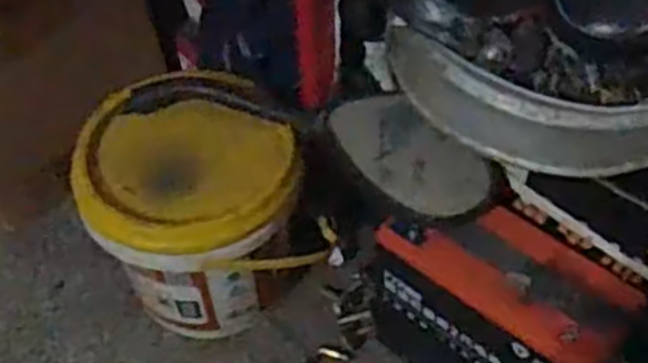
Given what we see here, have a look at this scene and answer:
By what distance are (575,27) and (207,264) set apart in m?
0.314

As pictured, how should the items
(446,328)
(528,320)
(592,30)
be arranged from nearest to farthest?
(592,30) → (528,320) → (446,328)

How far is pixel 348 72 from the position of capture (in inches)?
26.59

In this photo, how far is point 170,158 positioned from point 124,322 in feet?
0.606

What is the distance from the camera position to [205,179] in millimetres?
684

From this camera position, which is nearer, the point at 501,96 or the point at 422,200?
the point at 501,96

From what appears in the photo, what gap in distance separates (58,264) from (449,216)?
1.338 ft

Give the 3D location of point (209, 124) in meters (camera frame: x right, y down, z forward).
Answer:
(-0.092, -0.046, 0.711)

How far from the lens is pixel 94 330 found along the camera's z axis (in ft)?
2.604

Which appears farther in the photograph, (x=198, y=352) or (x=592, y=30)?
(x=198, y=352)

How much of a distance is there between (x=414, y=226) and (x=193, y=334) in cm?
25.0

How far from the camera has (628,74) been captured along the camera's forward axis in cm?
53.8

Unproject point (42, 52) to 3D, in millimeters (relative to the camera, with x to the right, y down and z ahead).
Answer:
(-240, -110, 761)

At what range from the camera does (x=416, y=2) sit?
0.545 metres

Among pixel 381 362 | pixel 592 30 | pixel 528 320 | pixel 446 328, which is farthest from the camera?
pixel 381 362

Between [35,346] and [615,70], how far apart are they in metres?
0.544

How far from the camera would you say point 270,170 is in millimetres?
685

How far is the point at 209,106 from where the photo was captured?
71.9cm

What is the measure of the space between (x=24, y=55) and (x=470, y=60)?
1.321ft

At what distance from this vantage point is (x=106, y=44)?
0.791 metres

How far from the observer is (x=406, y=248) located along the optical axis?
0.634 meters

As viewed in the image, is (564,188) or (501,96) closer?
(501,96)

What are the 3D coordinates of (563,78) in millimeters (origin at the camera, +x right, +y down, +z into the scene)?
(149, -65, 543)
